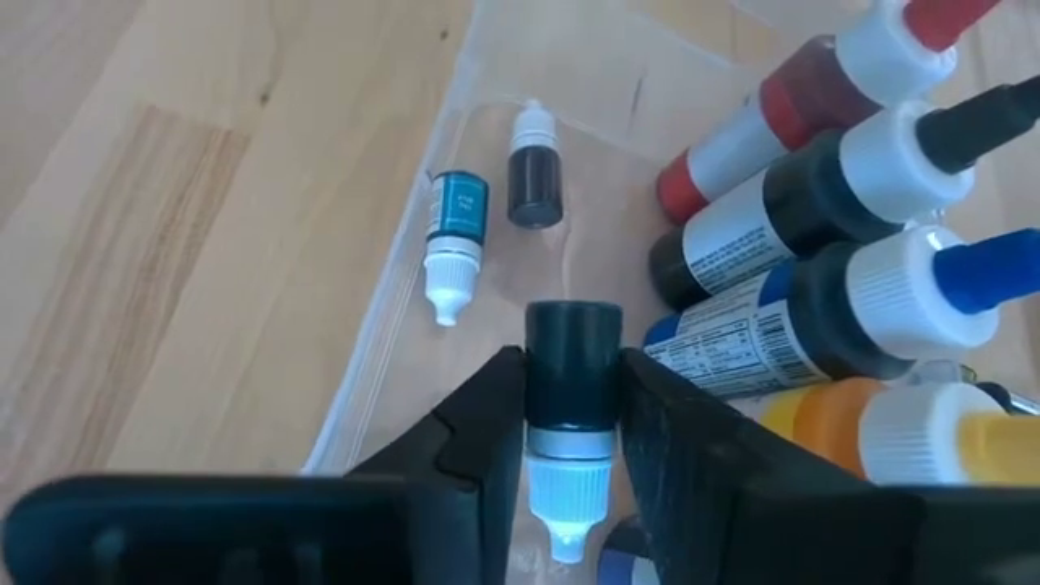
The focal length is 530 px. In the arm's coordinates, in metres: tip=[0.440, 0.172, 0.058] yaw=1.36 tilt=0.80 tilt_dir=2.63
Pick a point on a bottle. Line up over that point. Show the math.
Bottle: at (853, 72)
Going straight down, the gripper lands at: (568, 383)
Error right in the image ≈ 0.070 m
Error up in the image ≈ 0.079 m
Image right, in the arm's axes = (cos(yaw), sin(yaw)) = (cos(1.36), sin(1.36)) = (0.209, 0.978)
Image up, in the arm's axes = (-sin(yaw), cos(yaw)) = (-0.978, 0.209)
Move = error right · image right + error up · image up = 0.070 · (0.209, 0.978) + 0.079 · (-0.978, 0.209) = (-0.063, 0.085) m
New position = tip + move = (0.440, 0.172) + (-0.063, 0.085) = (0.377, 0.257) m
Length of the move = √((-0.063)² + 0.085²) = 0.106 m
Lined up before the move (within 0.02 m)? 0.106 ≥ 0.02, so no
